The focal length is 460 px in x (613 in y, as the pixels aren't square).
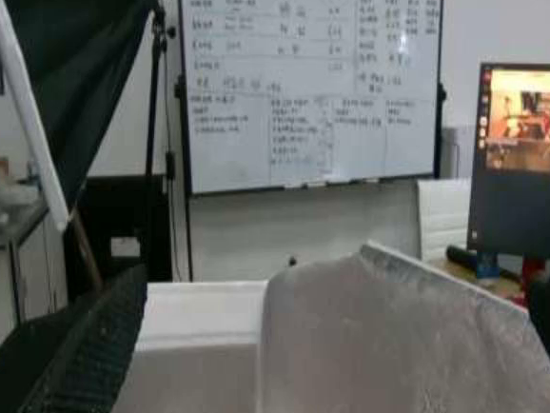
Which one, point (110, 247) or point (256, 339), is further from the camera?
point (110, 247)

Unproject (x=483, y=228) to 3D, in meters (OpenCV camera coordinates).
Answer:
(0.534, 0.044, 1.149)

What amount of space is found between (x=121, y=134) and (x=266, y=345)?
231.9 cm

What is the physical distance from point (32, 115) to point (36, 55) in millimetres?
99

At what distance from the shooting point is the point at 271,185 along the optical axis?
2.490m

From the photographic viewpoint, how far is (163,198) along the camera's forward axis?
8.356 feet

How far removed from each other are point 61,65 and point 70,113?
0.080 metres

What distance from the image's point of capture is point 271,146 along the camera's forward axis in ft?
8.089

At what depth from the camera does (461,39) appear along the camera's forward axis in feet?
8.806

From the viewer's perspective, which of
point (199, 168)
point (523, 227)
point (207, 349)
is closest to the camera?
point (207, 349)

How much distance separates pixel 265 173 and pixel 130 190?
2.370ft

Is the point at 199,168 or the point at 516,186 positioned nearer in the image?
the point at 516,186

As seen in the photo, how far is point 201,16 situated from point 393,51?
3.422 ft

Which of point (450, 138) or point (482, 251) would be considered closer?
point (482, 251)

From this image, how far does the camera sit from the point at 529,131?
3.685ft

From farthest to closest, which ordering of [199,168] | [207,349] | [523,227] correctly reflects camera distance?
[199,168] → [523,227] → [207,349]

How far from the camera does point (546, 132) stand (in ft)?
3.649

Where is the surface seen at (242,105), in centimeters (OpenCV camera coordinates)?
(-16.1, -38.1, 240.8)

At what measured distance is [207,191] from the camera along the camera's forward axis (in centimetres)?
242.0

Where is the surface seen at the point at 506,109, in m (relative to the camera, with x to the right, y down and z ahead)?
(0.580, -0.180, 1.140)

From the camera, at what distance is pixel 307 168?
8.288ft

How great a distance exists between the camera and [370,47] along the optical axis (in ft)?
8.326

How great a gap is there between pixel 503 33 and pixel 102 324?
3077mm
